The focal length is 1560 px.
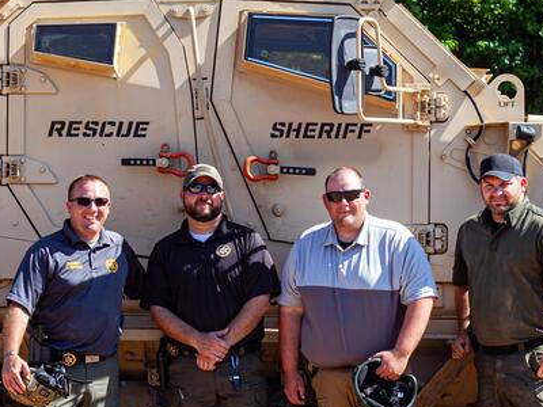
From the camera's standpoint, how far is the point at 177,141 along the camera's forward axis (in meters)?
7.40

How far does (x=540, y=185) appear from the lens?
24.6ft

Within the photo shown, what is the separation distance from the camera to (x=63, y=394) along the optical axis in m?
7.00

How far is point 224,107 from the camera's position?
739 centimetres

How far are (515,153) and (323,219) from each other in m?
0.97

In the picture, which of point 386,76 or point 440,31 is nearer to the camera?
point 386,76

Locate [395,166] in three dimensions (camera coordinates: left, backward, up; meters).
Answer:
(-0.59, -7.43, 0.18)

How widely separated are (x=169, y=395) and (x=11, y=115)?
5.02 ft

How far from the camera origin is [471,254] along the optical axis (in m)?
7.06

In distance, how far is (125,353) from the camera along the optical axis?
7.62 m

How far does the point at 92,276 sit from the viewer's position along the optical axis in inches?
277

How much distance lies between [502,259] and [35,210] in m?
2.22

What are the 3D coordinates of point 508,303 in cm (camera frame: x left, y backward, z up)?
(-107, -698, -45)

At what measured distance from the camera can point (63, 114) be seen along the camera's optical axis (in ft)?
24.4

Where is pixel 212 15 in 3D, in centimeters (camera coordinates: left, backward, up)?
(28, -741, 89)

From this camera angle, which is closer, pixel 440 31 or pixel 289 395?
pixel 289 395

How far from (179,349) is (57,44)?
1.55 metres

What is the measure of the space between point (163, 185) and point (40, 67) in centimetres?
81

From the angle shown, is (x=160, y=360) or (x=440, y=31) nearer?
(x=160, y=360)

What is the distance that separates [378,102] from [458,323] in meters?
1.15

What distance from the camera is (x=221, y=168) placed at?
7409mm
